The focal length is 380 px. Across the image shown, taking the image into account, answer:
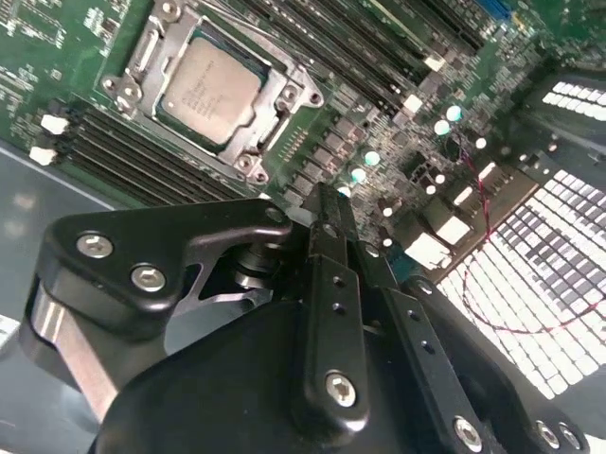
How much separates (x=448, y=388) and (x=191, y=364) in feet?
0.160

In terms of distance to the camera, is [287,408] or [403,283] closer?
[287,408]

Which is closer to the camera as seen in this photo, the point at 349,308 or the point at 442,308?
the point at 349,308

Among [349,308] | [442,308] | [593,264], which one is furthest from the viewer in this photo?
[593,264]

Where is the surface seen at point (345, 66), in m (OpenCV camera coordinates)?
(0.023, -0.084, 0.197)

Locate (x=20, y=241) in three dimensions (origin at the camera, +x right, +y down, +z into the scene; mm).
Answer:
(-139, 8, 183)

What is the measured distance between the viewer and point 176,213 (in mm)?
91

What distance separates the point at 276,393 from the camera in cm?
6.4

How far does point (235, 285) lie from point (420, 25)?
0.542ft

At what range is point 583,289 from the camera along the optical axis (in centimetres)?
14.7

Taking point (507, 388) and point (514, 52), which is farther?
point (514, 52)

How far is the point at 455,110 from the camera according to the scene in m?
0.203

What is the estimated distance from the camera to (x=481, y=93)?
207mm

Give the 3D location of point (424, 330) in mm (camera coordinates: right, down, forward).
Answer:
(29, 25, 87)

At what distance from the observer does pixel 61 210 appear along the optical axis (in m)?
0.205

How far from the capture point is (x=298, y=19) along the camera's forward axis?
0.610 ft

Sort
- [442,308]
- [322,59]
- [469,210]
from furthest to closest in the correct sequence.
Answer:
1. [469,210]
2. [322,59]
3. [442,308]

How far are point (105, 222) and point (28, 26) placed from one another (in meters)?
0.178

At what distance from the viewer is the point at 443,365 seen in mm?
79

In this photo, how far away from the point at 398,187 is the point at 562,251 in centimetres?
9.5

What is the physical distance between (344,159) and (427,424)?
176mm

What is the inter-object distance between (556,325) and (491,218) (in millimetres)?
77

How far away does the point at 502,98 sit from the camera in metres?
0.209
